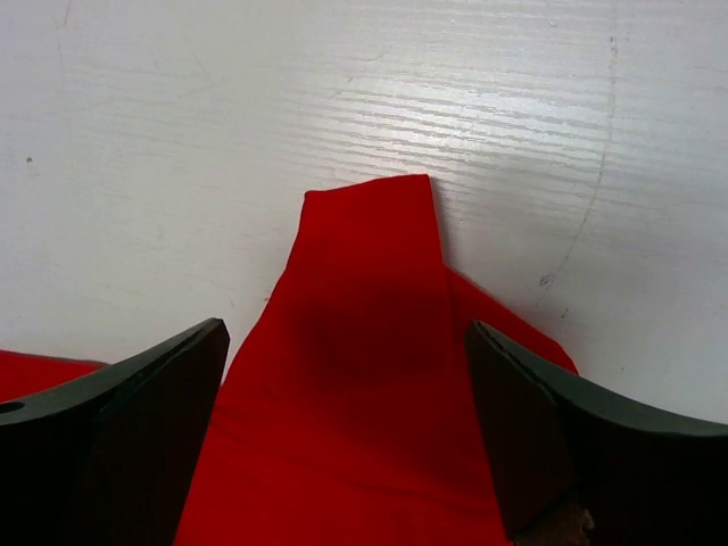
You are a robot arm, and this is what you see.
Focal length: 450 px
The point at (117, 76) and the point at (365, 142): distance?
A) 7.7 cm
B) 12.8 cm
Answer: B
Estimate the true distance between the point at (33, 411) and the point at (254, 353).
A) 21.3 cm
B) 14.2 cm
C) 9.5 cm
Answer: B
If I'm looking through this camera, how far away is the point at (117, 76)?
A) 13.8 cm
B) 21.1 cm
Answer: B
